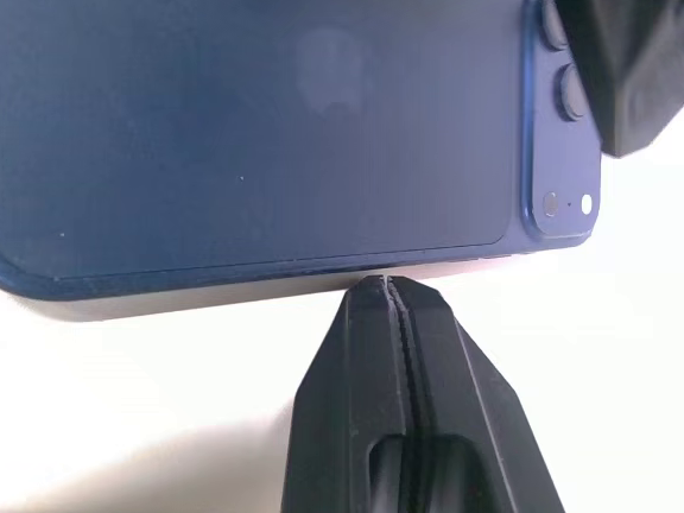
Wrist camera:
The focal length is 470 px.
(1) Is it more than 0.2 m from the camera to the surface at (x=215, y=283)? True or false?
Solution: False.
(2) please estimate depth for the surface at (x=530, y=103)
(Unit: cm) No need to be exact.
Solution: 12 cm.
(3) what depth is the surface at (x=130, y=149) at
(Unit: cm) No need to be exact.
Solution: 7 cm.
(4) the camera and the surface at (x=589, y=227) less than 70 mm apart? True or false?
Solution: False.
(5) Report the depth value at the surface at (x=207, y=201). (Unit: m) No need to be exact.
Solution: 0.08 m.
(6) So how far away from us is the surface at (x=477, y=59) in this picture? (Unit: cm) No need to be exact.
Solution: 11 cm.
